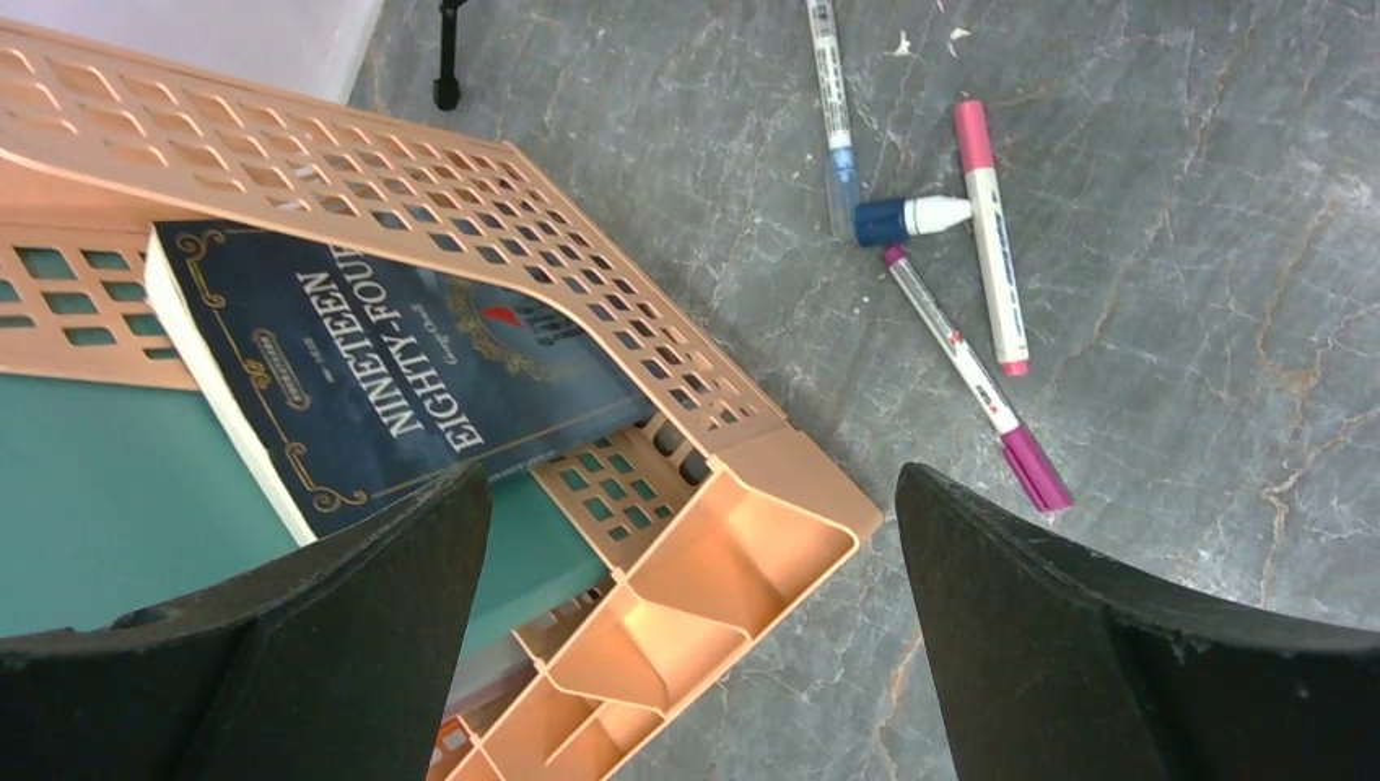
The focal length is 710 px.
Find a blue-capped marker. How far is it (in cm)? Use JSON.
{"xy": [889, 220], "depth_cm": 32.1}
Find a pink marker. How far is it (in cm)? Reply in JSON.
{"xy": [975, 142], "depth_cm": 30.7}
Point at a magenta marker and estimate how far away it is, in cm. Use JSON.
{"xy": [1027, 459], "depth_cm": 31.1}
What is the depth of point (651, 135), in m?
0.398
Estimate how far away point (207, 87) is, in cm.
28.7
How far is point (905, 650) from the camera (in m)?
0.360
